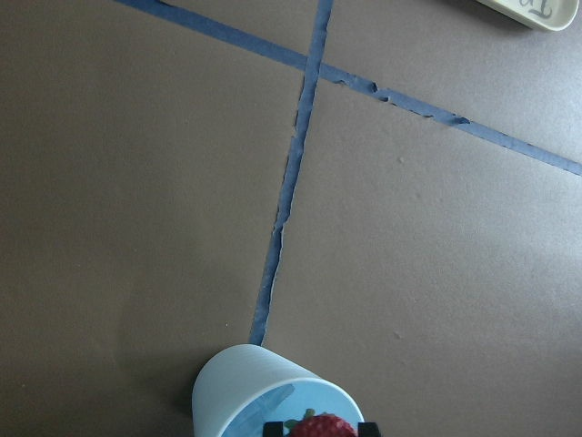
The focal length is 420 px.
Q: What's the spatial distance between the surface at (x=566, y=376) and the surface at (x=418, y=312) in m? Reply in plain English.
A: Just about 0.184 meters.
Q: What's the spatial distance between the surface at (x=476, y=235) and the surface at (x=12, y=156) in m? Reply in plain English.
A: Just about 0.310 meters.
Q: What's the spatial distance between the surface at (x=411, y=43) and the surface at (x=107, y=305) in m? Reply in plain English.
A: Just about 0.259 meters.
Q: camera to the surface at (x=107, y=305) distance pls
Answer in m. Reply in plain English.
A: Approximately 0.227 meters.
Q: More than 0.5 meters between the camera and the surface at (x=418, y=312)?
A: No.
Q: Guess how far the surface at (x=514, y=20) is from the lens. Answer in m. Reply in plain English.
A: Estimated at 0.335 meters.
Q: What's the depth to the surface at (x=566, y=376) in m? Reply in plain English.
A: Around 0.379 meters.
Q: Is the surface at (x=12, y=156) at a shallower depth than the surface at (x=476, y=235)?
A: Yes.
